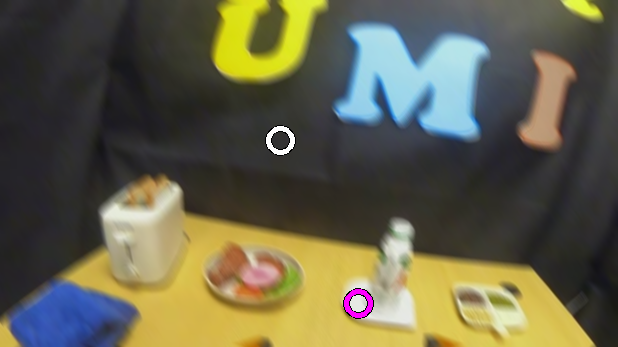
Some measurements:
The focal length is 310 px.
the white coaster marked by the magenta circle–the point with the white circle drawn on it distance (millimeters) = 519
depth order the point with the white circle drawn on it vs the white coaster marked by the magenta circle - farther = point with the white circle drawn on it
